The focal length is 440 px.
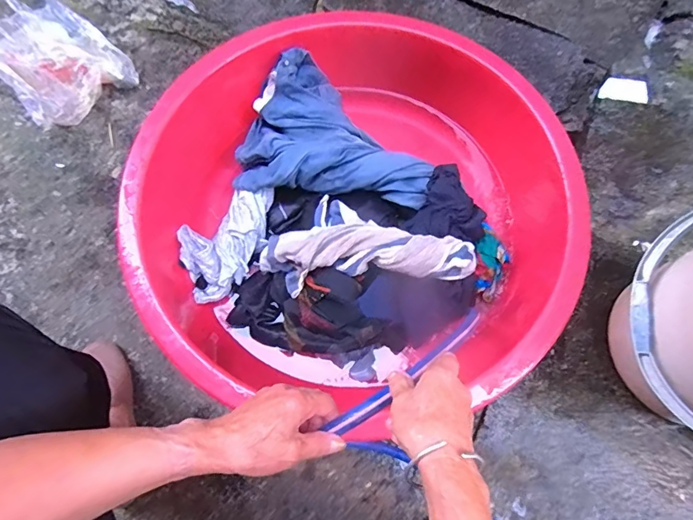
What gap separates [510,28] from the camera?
1.053m

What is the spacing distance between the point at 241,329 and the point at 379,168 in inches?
13.72

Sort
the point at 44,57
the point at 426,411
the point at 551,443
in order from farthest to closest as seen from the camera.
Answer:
1. the point at 44,57
2. the point at 551,443
3. the point at 426,411

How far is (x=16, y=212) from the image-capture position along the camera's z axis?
791 mm

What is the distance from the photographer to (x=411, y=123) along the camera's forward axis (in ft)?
2.759

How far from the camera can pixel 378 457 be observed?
2.243 feet

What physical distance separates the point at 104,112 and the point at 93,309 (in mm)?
397

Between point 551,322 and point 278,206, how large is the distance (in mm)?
469

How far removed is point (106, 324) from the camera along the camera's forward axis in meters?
0.735

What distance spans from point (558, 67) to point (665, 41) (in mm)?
245

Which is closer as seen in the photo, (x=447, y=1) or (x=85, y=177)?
(x=85, y=177)

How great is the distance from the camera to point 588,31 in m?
1.033

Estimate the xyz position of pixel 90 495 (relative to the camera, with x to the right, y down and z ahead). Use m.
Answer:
(-0.185, 0.170, 0.316)

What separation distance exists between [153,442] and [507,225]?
650mm

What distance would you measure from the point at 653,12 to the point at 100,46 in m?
1.252

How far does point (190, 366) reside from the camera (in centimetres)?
56.2

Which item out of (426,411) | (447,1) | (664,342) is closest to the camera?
(426,411)

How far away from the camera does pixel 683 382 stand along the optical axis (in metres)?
0.556

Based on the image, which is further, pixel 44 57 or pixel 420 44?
pixel 44 57

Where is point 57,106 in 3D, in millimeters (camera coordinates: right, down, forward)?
(-543, -287, 822)

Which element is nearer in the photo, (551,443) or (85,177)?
(551,443)

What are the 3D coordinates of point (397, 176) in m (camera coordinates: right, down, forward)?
(0.083, -0.137, 0.716)

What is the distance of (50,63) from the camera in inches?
34.47
